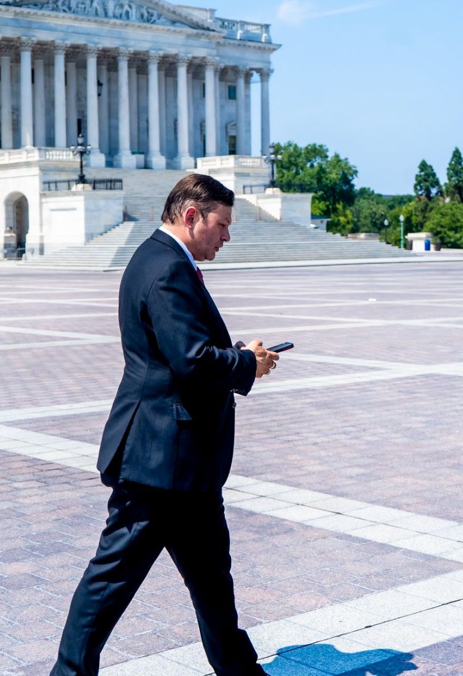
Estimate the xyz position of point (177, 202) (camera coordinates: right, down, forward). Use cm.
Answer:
(-20, -50, 416)

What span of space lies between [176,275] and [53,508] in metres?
3.68

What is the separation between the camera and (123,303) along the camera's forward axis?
413 cm

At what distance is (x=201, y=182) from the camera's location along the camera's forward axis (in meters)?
4.12

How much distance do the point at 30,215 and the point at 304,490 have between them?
2193 inches

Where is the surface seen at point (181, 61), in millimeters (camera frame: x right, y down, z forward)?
(-3442, -19068, 78117)

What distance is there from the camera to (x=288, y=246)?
56.9m

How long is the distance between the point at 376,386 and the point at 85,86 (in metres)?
70.7

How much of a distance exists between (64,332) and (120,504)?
590 inches

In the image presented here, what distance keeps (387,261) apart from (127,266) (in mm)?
50947

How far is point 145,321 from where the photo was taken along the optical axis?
4058mm

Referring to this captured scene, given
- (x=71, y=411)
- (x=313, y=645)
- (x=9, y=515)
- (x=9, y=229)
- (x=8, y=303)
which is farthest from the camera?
(x=9, y=229)

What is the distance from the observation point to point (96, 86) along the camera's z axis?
76.2m

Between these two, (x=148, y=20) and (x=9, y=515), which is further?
(x=148, y=20)

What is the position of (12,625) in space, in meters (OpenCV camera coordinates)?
(-1.01, 1.32, 5.20)

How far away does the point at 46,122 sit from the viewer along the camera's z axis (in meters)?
77.5

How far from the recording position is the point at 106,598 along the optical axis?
4.03 metres

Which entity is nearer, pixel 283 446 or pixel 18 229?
pixel 283 446

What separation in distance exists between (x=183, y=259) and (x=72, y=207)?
175 ft

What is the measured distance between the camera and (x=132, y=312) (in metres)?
4.07

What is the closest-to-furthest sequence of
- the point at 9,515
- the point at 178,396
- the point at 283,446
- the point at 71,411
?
the point at 178,396 < the point at 9,515 < the point at 283,446 < the point at 71,411

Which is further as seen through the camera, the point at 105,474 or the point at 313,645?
the point at 313,645

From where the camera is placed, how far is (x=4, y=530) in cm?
681
